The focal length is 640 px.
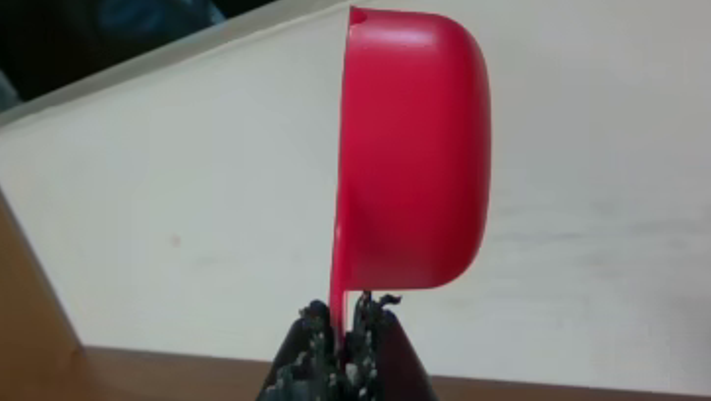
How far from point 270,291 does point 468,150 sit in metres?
0.630

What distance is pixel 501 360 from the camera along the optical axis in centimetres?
58.3

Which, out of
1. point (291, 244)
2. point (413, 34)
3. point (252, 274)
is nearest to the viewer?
point (413, 34)

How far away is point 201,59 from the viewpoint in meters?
0.607

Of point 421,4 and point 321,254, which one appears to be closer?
point 421,4

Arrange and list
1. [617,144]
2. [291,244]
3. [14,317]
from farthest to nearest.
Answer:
[14,317] → [291,244] → [617,144]

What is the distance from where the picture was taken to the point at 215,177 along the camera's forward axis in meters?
0.672

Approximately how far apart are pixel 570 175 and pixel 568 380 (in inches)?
7.52

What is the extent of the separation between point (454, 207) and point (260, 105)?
516mm

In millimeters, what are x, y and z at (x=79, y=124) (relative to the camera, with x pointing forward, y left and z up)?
(765, 340, 93)

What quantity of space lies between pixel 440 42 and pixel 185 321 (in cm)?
78.5

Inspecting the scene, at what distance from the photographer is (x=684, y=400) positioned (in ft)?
1.622

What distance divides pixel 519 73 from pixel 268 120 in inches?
9.69

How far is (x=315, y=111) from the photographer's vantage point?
22.12 inches

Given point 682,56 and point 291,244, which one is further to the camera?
point 291,244

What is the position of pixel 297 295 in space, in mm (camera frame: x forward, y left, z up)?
(687, 62, -100)

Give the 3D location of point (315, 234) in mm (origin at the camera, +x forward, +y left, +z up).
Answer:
(632, 40, -33)

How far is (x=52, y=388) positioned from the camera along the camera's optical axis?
36.33 inches

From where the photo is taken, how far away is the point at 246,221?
678 mm

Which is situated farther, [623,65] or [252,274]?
[252,274]

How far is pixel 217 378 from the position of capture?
30.73 inches

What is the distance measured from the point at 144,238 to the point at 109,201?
0.068 metres

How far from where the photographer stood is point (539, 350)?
557 mm
